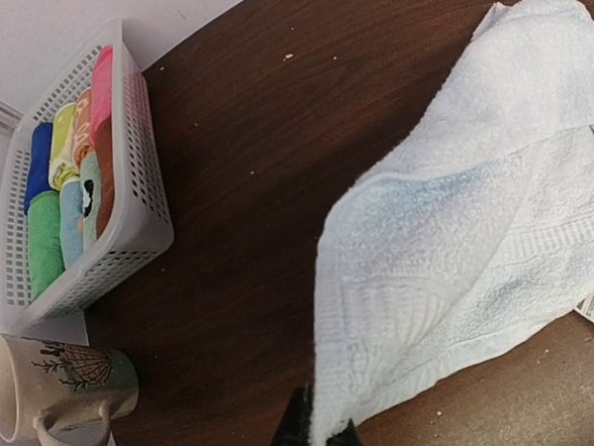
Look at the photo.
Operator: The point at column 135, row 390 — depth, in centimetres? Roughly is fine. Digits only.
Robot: 28
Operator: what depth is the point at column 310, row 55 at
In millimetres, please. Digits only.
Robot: 322
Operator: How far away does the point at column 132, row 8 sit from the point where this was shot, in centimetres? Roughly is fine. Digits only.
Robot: 36
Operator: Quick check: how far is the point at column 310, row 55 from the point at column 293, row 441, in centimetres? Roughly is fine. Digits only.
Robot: 34
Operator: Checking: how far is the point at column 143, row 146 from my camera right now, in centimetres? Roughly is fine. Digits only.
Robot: 31
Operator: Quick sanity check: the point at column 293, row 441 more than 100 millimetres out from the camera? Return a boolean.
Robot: False
